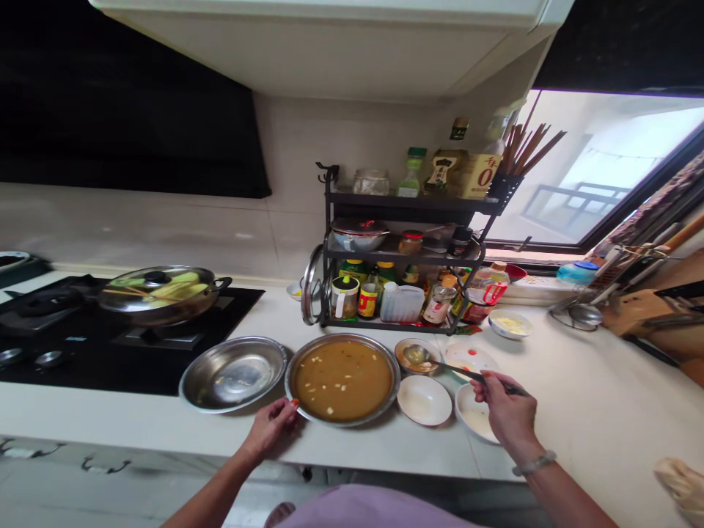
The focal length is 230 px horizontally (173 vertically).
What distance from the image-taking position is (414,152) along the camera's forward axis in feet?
1.627

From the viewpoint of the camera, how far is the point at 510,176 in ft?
1.661

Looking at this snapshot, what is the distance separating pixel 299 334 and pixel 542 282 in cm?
95.5

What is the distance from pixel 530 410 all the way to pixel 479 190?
1.783 feet

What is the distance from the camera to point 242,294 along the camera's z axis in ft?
2.685

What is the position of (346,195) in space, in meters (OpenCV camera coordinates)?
(-0.014, -0.240, 0.604)

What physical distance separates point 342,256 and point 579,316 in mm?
800

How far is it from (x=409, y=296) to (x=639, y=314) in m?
0.722

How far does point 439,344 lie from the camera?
0.667m

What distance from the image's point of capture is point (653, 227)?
791 mm

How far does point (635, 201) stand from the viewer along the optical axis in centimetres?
84.2

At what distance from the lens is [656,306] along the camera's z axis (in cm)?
63.3

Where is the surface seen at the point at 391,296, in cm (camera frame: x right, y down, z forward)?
(11.6, 12.6, 65.6)

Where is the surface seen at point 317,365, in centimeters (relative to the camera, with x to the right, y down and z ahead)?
(-8.2, 32.3, 54.8)

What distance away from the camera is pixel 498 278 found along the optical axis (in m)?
0.718

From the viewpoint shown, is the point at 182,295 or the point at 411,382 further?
the point at 182,295

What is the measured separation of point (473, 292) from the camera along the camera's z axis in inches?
28.13

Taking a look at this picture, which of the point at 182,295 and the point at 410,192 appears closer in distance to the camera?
the point at 410,192

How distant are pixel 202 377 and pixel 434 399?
0.522 metres

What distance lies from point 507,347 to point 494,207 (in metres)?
0.543
